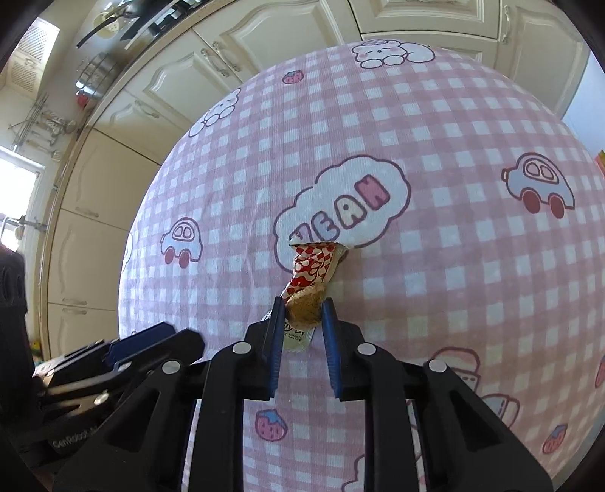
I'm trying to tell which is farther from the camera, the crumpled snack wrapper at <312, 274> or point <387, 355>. the crumpled snack wrapper at <312, 274>
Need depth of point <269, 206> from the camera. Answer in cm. around 16.4 centimeters
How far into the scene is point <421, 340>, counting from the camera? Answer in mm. around 108 millimeters
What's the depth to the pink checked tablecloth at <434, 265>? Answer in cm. around 11.4 centimeters
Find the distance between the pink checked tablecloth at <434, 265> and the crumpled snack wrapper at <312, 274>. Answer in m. around 0.069 meters
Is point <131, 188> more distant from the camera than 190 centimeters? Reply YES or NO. NO
